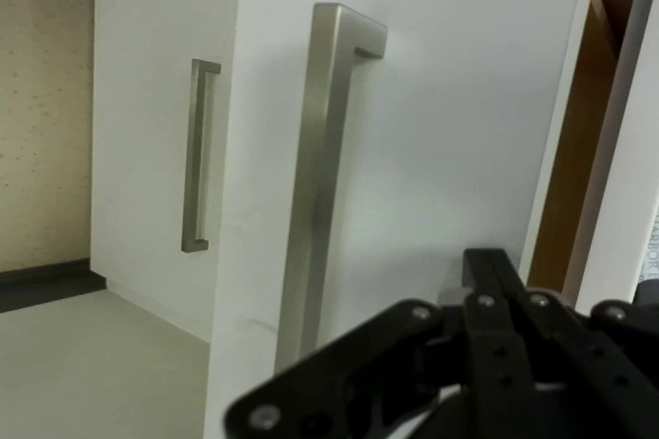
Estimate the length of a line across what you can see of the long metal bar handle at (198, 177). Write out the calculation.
Physical size: about 24.1 cm
Edge pixels: (194, 251), (206, 61)
Size in the image = sqrt((206 - 194)^2 + (251 - 61)^2) = 190 px
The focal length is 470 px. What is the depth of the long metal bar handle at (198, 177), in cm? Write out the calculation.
Depth = focal length * physical size / size in the image = 470 * 24.1 / 190 = 59.6 cm
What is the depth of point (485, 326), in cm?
11.5
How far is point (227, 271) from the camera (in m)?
0.209
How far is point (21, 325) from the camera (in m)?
0.687
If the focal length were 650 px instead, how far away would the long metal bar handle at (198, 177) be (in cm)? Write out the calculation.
Depth = focal length * physical size / size in the image = 650 * 24.1 / 190 = 82.4 cm
